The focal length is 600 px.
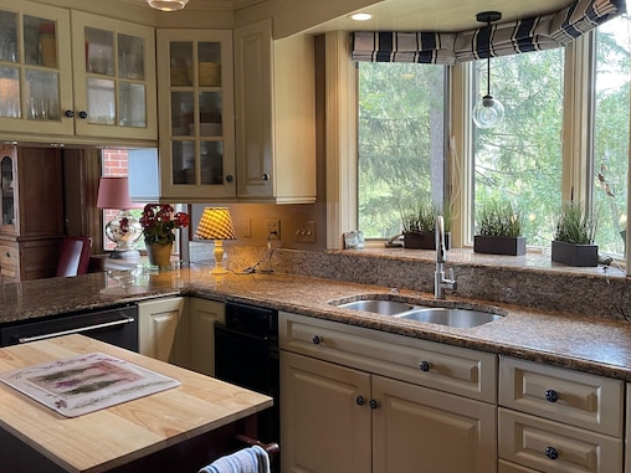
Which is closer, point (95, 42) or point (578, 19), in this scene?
point (578, 19)

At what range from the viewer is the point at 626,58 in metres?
2.42

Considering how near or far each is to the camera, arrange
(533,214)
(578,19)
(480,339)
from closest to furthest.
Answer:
1. (480,339)
2. (578,19)
3. (533,214)

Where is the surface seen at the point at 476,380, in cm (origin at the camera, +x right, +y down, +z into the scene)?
(51, 46, 193)

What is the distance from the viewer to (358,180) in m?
3.25

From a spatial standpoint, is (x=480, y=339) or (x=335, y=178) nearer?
(x=480, y=339)

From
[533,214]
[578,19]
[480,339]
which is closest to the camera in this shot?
[480,339]

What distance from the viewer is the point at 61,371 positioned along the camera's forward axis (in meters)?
1.66

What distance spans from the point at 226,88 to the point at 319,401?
1.74 meters

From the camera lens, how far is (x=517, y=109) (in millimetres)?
2881

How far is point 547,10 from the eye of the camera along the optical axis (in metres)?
2.64

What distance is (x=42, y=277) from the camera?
5.45m

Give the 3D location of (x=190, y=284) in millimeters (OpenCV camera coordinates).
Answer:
(-621, 240, 3007)

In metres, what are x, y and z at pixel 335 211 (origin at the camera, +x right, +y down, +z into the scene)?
(0.11, -0.13, 3.16)

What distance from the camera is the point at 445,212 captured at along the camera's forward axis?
3078 millimetres

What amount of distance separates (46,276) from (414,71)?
393 cm

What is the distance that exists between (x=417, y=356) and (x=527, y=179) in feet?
4.03

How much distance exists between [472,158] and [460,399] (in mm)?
1479

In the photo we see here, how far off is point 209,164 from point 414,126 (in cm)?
113

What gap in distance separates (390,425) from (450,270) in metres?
0.77

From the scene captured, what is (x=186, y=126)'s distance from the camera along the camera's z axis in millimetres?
3291

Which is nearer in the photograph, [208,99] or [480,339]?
[480,339]

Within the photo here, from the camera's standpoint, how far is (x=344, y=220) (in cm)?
317
